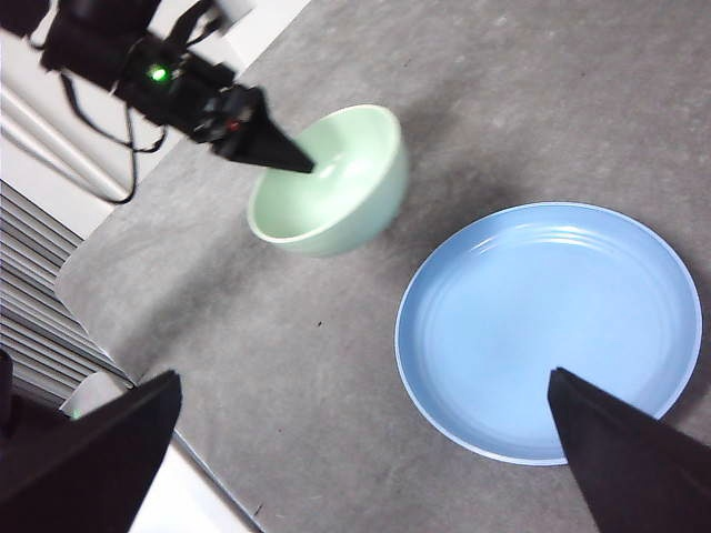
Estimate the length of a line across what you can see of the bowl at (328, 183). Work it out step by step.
True size ≈ 12.9 cm
Edge pixels: (279, 247), (398, 121)
Size in the image = √((398 − 279)² + (247 − 121)²) = 173 px
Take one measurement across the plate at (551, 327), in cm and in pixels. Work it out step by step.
True size ≈ 19.7 cm
Edge pixels: (409, 395), (683, 264)
Size in the image = √((683 − 409)² + (395 − 264)²) = 304 px
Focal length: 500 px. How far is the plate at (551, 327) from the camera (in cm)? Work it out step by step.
Depth = focal length × true size / size in the image = 500 × 19.7 / 304 = 32.4 cm
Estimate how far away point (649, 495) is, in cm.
8.5
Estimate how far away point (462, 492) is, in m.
0.33
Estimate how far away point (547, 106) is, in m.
0.49
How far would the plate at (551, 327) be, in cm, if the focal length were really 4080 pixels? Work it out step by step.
Depth = focal length × true size / size in the image = 4080 × 19.7 / 304 = 264.4 cm
